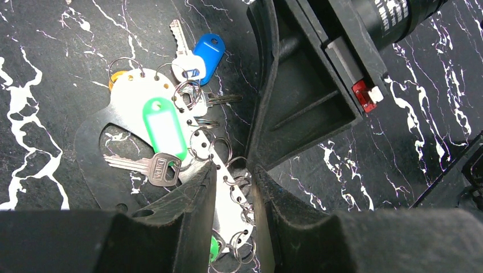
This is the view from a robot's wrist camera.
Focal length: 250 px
Q1. As the wrist camera sees it, which direction, left or right, brings the gripper toward contact with the green-tagged key @ column 160, row 116?
A1. Left.

Q2. After the wrist spins the camera 180 degrees about its viewing axis, where does the green-tagged key @ column 160, row 116 appear, left or right?
A2. Right.

